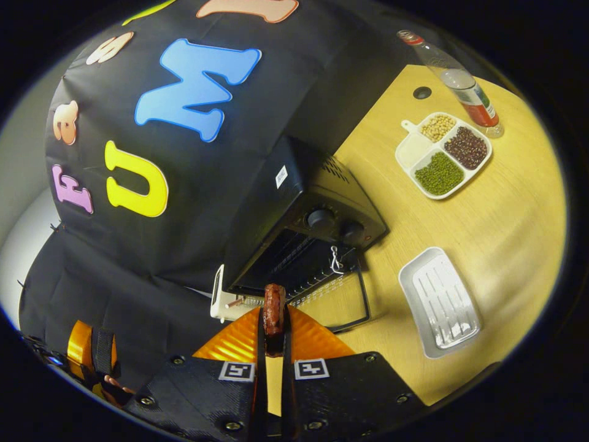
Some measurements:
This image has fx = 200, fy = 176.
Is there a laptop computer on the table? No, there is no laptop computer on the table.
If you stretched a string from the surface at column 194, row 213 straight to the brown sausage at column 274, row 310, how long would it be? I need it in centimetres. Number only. 63.7
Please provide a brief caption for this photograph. Robot gripper working near a toaster oven
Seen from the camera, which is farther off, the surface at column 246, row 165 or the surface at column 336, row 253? surface at column 246, row 165
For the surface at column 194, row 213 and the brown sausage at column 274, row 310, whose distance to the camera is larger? surface at column 194, row 213
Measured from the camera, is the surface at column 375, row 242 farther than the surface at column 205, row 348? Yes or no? yes
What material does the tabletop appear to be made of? The tabletop appears to be made of light-coloured wood or a wood-effect laminate.
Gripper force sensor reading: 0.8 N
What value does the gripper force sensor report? The gripper force sensor reports 0.8 N.
